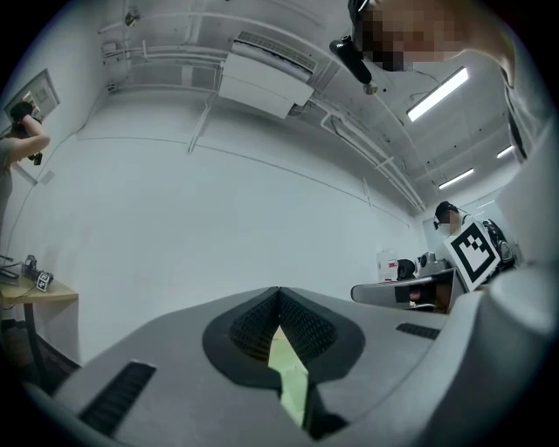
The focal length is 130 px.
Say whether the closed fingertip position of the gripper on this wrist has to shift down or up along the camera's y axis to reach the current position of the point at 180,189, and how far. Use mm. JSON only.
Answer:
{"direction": "up", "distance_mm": 312}

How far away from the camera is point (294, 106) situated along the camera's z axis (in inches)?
53.52

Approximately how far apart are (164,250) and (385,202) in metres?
3.741

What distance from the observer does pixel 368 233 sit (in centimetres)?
176.5

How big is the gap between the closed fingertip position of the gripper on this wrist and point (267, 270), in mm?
928

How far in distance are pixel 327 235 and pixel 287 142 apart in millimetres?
1319

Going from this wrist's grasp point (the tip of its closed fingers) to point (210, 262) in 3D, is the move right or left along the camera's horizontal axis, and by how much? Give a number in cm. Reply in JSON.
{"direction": "left", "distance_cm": 47.7}

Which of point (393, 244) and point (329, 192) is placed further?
point (393, 244)

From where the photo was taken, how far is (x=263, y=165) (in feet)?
4.245

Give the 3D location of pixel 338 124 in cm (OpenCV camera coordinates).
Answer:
(83.3, -137.5, 150.8)

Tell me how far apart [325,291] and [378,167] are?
232.2 centimetres

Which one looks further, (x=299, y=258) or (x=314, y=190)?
(x=314, y=190)

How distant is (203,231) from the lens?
863 mm

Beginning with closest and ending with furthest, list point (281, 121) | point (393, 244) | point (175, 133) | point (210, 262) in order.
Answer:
point (210, 262), point (175, 133), point (281, 121), point (393, 244)

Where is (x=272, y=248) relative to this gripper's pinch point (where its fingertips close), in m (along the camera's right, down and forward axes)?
(-0.057, 0.159, 0.944)

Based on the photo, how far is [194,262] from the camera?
0.775 metres

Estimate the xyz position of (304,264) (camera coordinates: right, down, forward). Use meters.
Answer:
(0.226, 0.374, 1.132)

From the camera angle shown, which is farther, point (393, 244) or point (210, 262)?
point (393, 244)

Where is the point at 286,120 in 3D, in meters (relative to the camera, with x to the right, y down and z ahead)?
(0.130, -1.661, 1.845)

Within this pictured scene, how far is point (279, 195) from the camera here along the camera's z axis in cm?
125.7

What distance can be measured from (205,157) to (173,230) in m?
0.710

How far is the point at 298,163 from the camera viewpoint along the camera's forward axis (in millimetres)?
1563

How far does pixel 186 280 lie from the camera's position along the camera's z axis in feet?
2.345

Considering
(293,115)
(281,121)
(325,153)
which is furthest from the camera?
(325,153)

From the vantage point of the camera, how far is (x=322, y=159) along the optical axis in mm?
1851

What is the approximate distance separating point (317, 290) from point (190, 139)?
6.147 ft

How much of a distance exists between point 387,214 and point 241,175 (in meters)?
2.951
